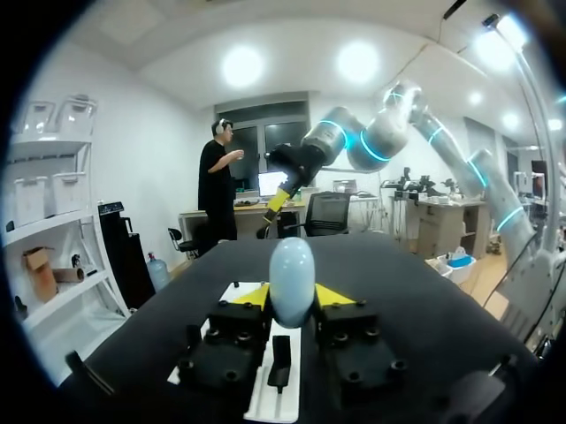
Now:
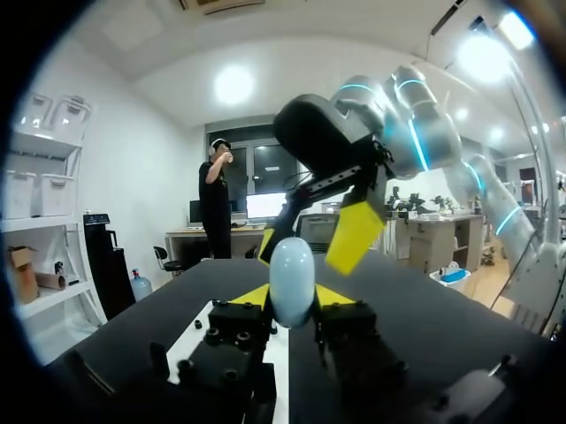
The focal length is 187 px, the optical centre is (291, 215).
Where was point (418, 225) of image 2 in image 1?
[428, 208]
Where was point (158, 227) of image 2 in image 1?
[172, 209]
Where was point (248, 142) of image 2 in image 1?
[259, 121]
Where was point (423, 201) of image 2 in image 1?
[433, 184]
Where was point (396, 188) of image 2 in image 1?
[407, 169]
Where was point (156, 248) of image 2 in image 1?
[170, 230]
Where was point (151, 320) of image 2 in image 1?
[179, 303]
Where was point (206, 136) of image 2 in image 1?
[216, 116]
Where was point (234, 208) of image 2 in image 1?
[247, 185]
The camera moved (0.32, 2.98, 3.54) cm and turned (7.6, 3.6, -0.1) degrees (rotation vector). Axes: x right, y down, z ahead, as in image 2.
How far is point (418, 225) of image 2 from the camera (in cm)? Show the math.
Match in image 1: (428, 208)
Lens distortion: too large to triangulate
Depth ≈ 149.4 cm
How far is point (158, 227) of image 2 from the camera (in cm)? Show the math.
Match in image 1: (172, 209)
Lens distortion: too large to triangulate
Depth ≈ 189.2 cm
